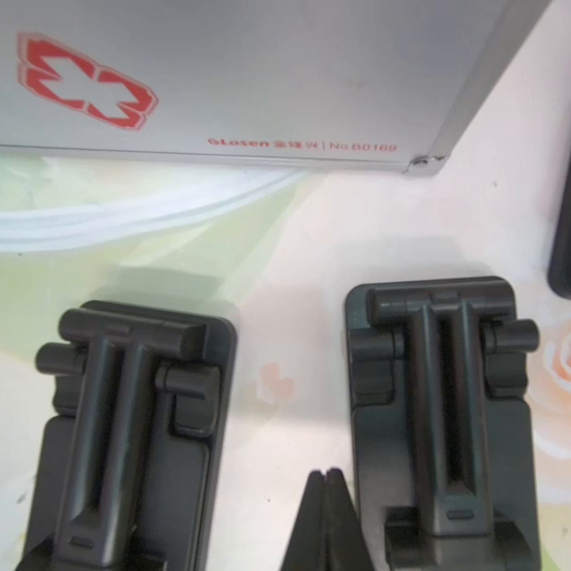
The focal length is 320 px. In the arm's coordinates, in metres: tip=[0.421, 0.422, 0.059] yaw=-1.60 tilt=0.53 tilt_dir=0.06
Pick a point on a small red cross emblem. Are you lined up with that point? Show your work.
Small red cross emblem: at (58, 72)
Going straight down, the gripper lands at: (331, 427)
Error right in the image ≈ -0.073 m
Error up in the image ≈ 0.107 m
Image right, in the arm's axes = (cos(yaw), sin(yaw)) = (cos(-1.60), sin(-1.60)) = (-0.029, -1.000)
Image up, in the arm's axes = (-sin(yaw), cos(yaw)) = (1.000, -0.029)
Move = error right × image right + error up × image up = -0.073 × (-0.029, -1.000) + 0.107 × (1.000, -0.029) = (0.109, 0.070) m
Goal = tip + move = (0.421, 0.422) + (0.109, 0.070) = (0.530, 0.492) m
Distance to move = √(0.109² + 0.070²) = 0.130 m
Lined up (within 0.02 m)? 0.130 ≥ 0.02, so no
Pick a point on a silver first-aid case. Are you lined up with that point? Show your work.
Silver first-aid case: at (318, 84)
Going straight down, the gripper lands at: (331, 427)
Error right in the image ≈ -0.002 m
Error up in the image ≈ 0.105 m
Image right, in the arm's axes = (cos(yaw), sin(yaw)) = (cos(-1.60), sin(-1.60)) = (-0.029, -1.000)
Image up, in the arm's axes = (-sin(yaw), cos(yaw)) = (1.000, -0.029)
Move = error right × image right + error up × image up = -0.002 × (-0.029, -1.000) + 0.105 × (1.000, -0.029) = (0.105, -0.001) m
Goal = tip + move = (0.421, 0.422) + (0.105, -0.001) = (0.526, 0.421) m
Distance to move = √(0.105² + (-0.001)²) = 0.105 m
Lined up (within 0.02 m)? 0.105 ≥ 0.02, so no
